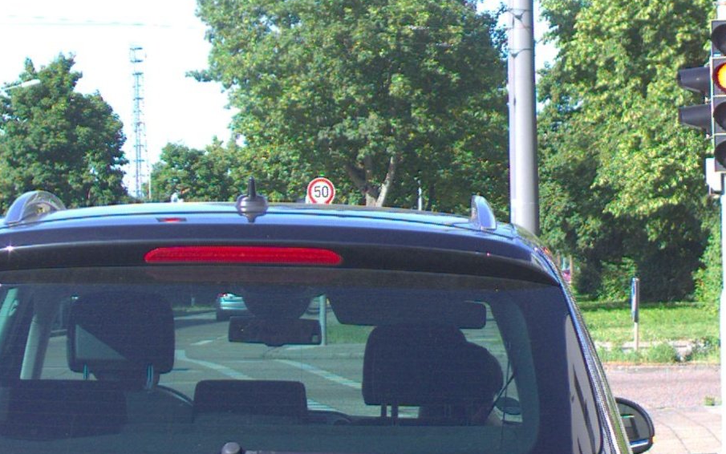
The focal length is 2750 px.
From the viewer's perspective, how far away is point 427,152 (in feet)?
226

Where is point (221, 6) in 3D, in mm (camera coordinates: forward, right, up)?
(70423, -3597, 5576)

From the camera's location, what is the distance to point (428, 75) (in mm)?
66833

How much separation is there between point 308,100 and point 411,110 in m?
2.82

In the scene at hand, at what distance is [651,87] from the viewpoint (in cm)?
5050

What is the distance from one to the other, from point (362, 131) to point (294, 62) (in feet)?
7.80

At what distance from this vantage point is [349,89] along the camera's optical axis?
68.4 meters

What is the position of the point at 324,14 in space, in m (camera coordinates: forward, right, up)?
(67.11, -0.93, 5.14)

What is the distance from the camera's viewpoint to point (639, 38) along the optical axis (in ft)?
169

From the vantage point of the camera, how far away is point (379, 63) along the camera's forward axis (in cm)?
6747

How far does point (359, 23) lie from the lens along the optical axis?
218 feet

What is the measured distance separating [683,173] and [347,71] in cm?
2083

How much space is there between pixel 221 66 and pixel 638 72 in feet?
66.9

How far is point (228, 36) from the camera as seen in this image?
70333 millimetres

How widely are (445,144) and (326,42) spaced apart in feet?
14.5

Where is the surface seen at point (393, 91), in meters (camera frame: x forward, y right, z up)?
(67.18, 0.75, 3.27)

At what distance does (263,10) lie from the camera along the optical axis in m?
70.7

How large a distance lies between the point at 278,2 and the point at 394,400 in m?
63.8
